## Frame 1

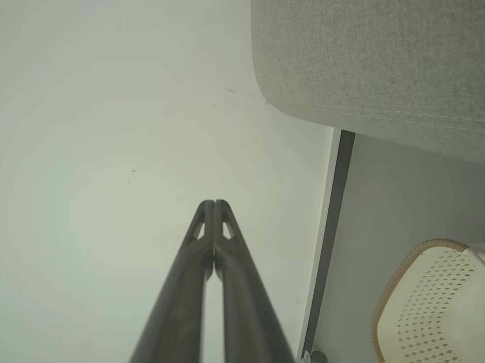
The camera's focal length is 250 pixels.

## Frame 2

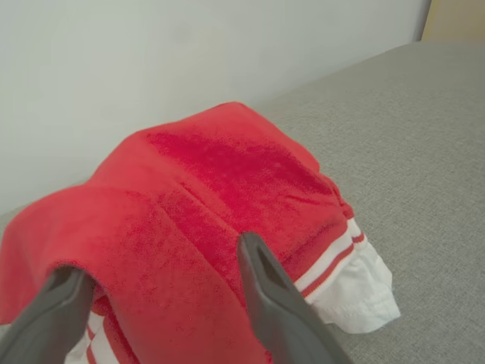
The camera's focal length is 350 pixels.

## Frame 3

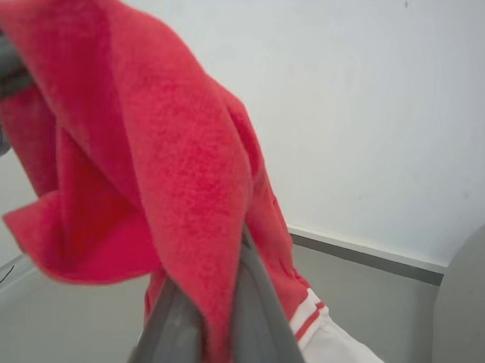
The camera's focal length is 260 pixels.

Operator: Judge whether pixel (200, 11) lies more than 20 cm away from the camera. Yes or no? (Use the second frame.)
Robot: yes
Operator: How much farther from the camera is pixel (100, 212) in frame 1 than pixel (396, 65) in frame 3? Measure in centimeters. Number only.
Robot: 13.9
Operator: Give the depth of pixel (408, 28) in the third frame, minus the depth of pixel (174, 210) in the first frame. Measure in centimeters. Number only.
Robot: -20.6
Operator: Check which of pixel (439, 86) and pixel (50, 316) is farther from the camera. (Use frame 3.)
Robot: pixel (50, 316)
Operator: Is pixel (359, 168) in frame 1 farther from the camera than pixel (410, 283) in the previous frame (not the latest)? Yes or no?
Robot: yes
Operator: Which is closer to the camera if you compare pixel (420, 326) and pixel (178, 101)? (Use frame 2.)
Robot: pixel (420, 326)
